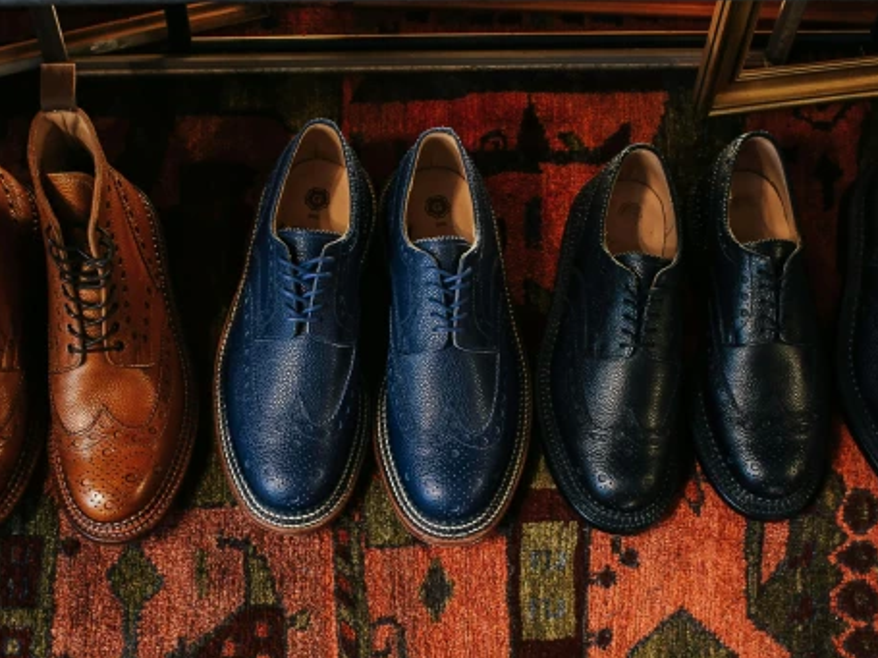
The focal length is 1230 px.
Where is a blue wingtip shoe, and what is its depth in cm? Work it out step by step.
Location: (448, 350)
Edges: (437, 130), (460, 539)
Size in pixels = √((460 - 437)² + (539 - 130)²) = 410 px
True size ≈ 27.8 cm
Distance = focal length · true size / size in pixels = 1230 · 27.8 / 410 = 83.4 cm
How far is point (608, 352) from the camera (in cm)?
83.2
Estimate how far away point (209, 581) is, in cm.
86.7
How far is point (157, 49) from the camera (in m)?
1.007
